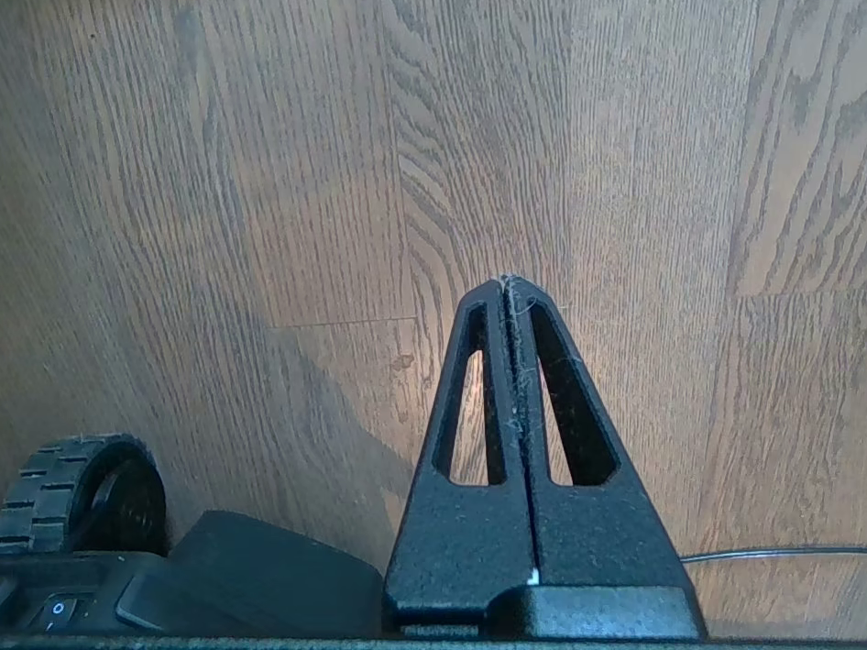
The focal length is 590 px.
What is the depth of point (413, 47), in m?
0.399
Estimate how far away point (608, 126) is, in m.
0.415
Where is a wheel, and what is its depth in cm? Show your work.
Position in the image: (85, 495)
Edge pixels: (6, 494), (163, 493)
Size in pixels = √((163 − 6)² + (494 − 493)²) = 157 px
Physical size ≈ 12.1 cm
Distance = focal length × physical size ÷ size in pixels = 590 × 12.1 ÷ 157 = 45.5 cm
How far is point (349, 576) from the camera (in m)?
0.528
